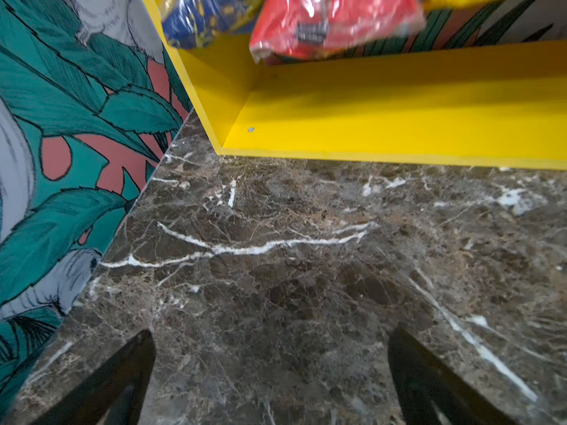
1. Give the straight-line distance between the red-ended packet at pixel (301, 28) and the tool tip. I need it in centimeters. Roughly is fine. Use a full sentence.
From the end effector fingertips to the red-ended packet at pixel (301, 28) it is 14 cm.
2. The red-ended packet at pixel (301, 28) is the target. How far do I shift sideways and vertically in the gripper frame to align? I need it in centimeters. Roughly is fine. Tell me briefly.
Go 2 cm right and 11 cm up.
